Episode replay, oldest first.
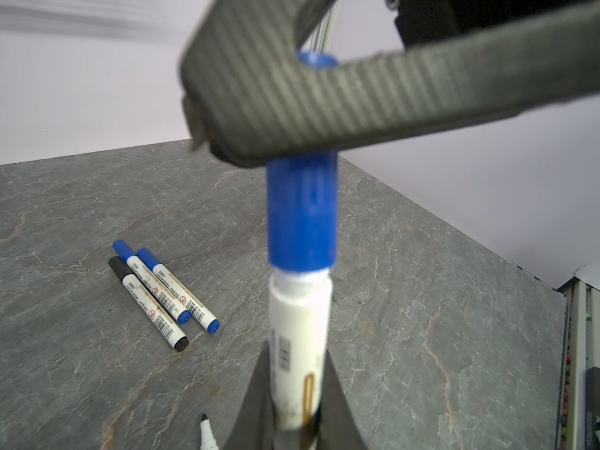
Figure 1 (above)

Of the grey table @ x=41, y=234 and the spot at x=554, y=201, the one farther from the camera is the spot at x=554, y=201.
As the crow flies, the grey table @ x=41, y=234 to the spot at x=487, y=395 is 0.547 m.
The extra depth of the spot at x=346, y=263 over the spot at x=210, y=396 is 0.161 m.
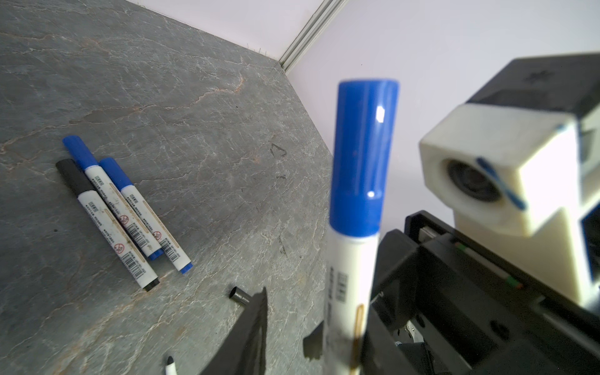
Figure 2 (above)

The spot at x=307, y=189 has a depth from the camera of 0.469 m.
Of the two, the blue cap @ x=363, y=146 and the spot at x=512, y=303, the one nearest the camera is the blue cap @ x=363, y=146.
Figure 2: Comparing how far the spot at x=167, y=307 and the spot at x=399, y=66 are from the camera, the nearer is the spot at x=167, y=307.
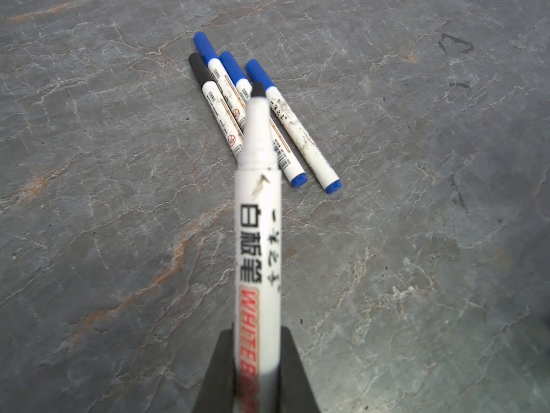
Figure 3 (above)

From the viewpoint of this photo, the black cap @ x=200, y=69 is 0.218 m away.
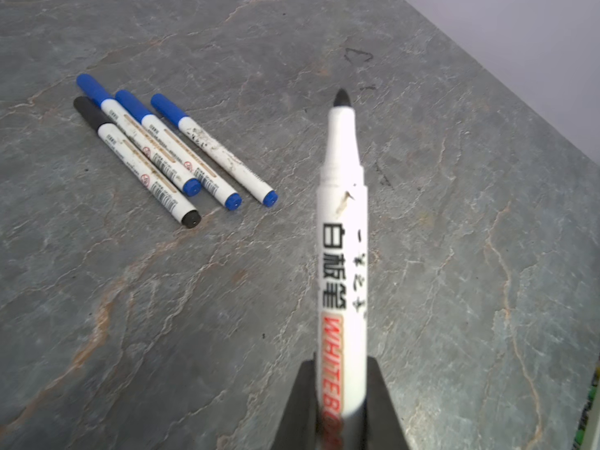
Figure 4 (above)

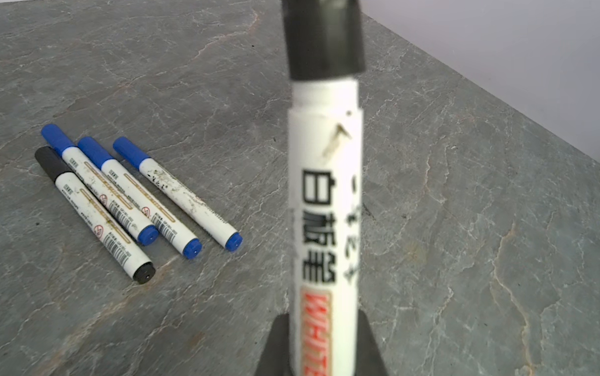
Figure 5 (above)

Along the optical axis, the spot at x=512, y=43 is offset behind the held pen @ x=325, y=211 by 0.448 m.
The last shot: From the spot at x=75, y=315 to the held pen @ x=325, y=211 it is 0.222 m.
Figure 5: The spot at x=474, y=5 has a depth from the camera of 0.515 m.
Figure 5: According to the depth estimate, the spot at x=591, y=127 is 0.479 m from the camera.
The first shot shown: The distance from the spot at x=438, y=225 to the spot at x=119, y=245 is 0.547 m.
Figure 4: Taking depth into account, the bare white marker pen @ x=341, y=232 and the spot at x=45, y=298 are 0.201 m apart.
